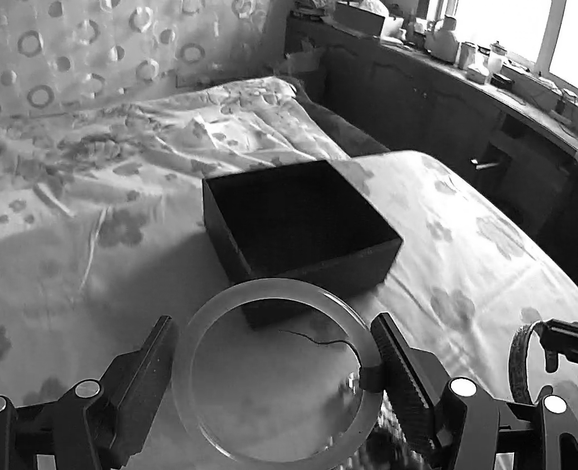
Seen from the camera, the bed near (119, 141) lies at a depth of 0.952 m.
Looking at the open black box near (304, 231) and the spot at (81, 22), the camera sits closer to the open black box near (304, 231).
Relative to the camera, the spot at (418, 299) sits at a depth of 0.293 m.
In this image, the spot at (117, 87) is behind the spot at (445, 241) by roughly 1.312 m.
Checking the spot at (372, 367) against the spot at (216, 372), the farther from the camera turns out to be the spot at (216, 372).
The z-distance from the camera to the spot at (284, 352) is 0.241 m.
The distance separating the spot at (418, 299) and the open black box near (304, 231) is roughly 0.126 m.
